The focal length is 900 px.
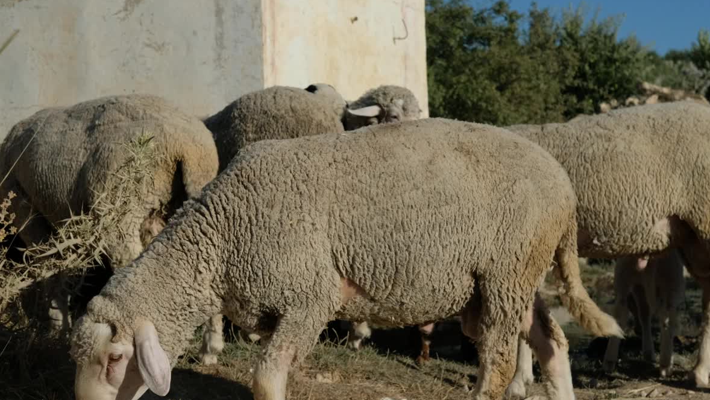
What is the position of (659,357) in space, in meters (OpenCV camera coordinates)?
(2.77, 1.43, 8.16)

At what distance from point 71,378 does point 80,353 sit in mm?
1136

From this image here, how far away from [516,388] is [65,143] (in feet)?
12.4

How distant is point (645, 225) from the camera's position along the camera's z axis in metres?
6.69

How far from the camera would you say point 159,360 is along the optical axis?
4.66 m

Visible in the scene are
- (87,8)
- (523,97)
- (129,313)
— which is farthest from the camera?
(523,97)

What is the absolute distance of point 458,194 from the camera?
5087mm

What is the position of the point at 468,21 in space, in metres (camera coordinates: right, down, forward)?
(2.42, -3.80, 19.14)

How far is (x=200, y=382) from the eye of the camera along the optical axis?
620 centimetres

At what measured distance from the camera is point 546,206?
518 cm

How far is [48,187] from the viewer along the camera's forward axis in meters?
6.58

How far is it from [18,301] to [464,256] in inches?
114

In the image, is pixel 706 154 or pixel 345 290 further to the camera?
pixel 706 154

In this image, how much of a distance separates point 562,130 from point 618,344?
223cm

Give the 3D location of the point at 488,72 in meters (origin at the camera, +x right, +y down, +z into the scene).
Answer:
(2.54, -2.42, 17.10)

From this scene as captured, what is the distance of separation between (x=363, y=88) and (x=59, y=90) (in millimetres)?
3729

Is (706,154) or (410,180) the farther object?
(706,154)

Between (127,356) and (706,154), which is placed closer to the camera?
(127,356)

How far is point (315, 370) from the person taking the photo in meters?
6.87

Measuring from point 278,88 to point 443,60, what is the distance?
441 inches

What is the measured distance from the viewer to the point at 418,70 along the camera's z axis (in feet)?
41.2

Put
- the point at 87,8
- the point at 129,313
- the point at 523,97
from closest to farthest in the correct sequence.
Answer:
the point at 129,313, the point at 87,8, the point at 523,97

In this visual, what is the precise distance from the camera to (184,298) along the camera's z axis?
4831 mm
